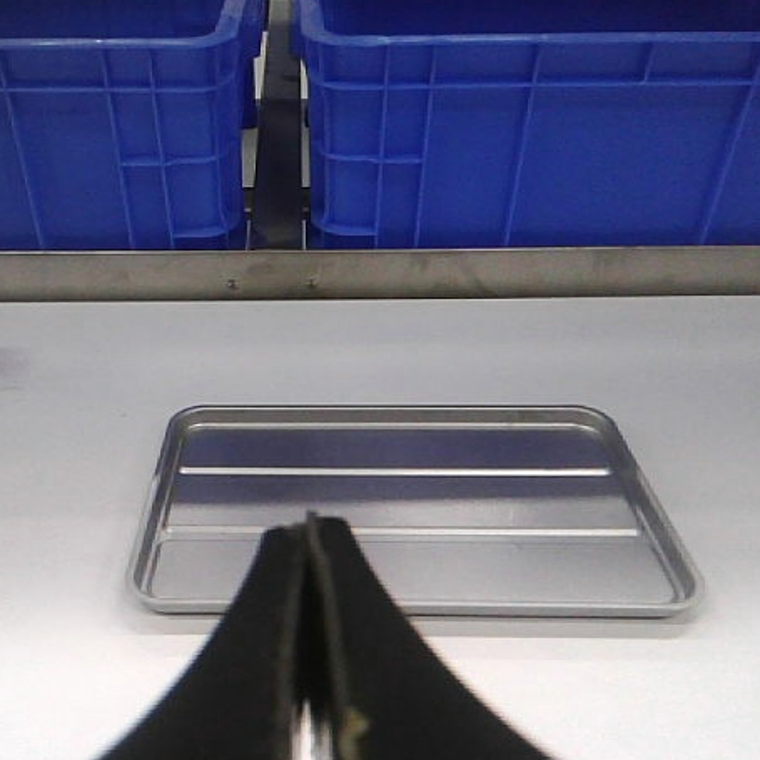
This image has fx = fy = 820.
The empty tray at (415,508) is positioned to the gripper's right.
The remaining forward travel before the fingers are even with the empty tray is 24.5 cm.
